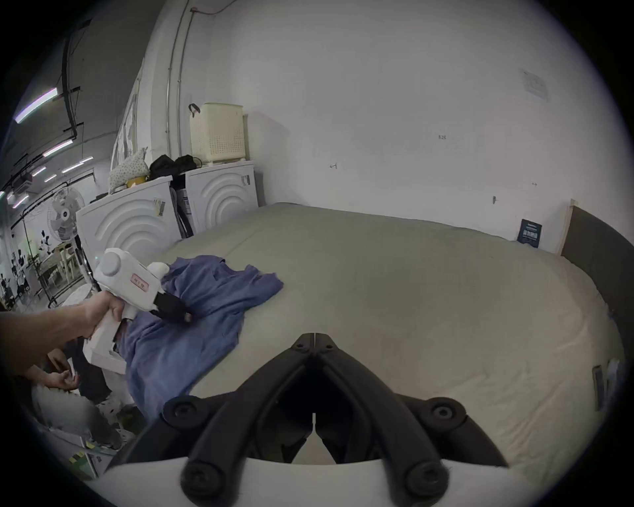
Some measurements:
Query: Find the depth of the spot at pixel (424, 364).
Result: I'd estimate 9.1 in.
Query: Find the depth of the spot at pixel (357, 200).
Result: I'd estimate 43.7 in.
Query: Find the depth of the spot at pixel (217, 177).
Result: I'd estimate 39.4 in.
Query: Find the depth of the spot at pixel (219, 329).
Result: I'd estimate 12.5 in.
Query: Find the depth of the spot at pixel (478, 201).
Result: I'd estimate 29.0 in.
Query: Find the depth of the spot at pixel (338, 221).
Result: I'd estimate 34.5 in.
